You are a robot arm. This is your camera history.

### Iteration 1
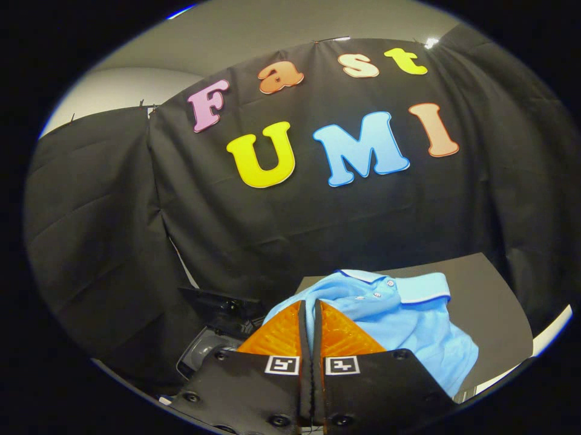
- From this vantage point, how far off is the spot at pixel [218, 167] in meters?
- approximately 0.90 metres

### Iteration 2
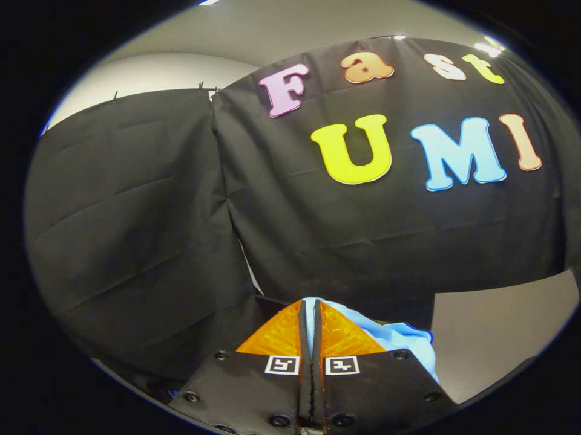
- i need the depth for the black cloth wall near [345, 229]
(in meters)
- approximately 0.83 metres

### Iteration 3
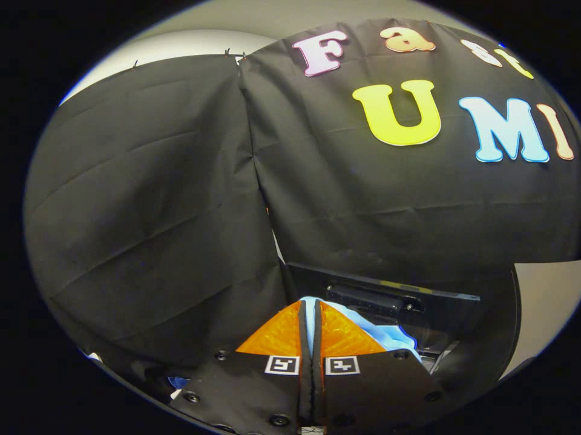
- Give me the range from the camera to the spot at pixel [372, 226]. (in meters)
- approximately 0.75 metres
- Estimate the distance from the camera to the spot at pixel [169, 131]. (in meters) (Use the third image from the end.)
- approximately 0.88 metres
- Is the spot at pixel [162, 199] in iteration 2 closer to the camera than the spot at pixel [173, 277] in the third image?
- no
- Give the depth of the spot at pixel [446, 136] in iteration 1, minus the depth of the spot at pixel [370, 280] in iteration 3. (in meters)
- 0.31 metres
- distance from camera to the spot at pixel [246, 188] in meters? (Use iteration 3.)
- approximately 0.80 metres
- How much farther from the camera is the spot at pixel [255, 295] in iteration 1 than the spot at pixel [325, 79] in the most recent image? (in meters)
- 0.35 metres
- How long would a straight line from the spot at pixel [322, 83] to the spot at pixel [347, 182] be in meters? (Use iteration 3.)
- approximately 0.51 metres
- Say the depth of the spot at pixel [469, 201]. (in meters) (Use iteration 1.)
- approximately 0.65 metres
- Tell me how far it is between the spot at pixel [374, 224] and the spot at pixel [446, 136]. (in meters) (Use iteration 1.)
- approximately 0.59 metres
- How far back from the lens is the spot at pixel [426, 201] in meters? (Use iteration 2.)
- approximately 0.65 metres
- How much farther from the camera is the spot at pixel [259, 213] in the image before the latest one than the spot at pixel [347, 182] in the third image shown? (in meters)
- 0.17 metres
